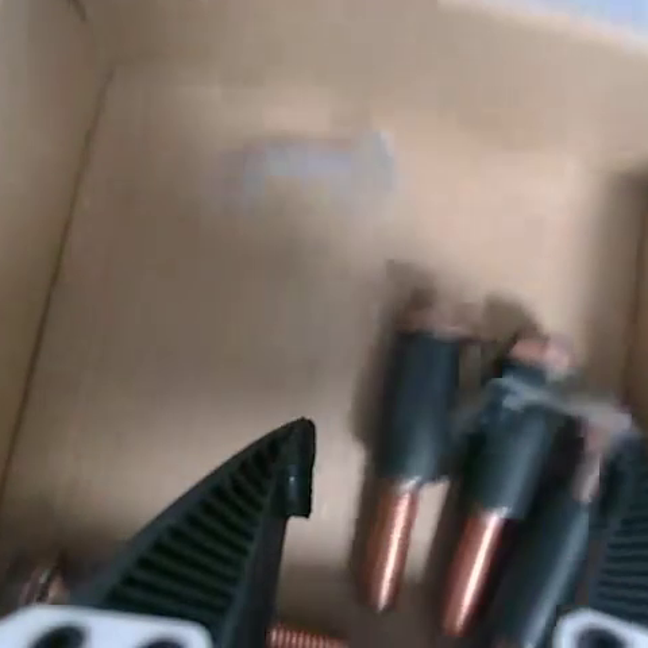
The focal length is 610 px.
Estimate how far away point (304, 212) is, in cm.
15.8
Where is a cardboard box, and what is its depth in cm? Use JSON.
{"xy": [145, 296], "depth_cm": 14.9}
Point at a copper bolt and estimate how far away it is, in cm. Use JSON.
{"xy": [388, 543], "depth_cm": 14.2}
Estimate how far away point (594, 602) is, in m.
0.08
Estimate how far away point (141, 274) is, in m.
0.15
